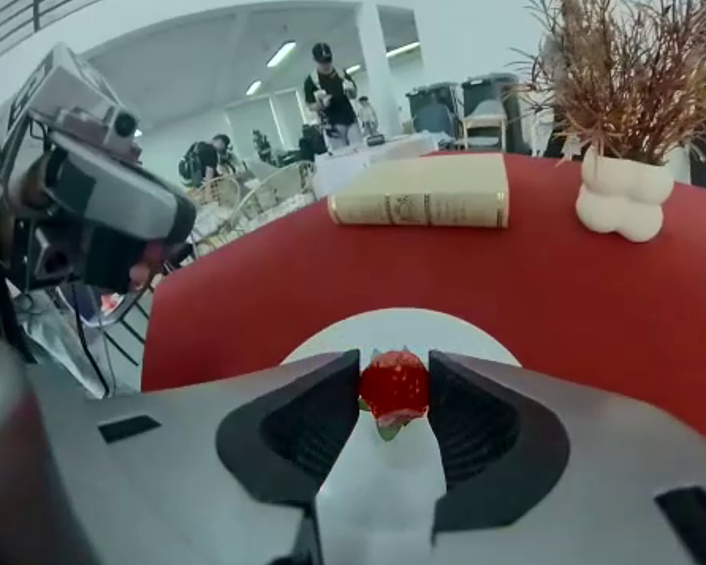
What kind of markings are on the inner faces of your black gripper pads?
Ridged, textured lines
Estimate the camera's range to the white plate near (458, 333). Measure in meters.
0.14
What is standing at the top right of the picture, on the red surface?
A vase of dried plants
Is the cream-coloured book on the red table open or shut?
Shut
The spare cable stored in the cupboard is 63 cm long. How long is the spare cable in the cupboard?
63 cm
Please give distance of the red strawberry near (393, 383) from the white plate near (458, 333). Measure in meters.
0.06
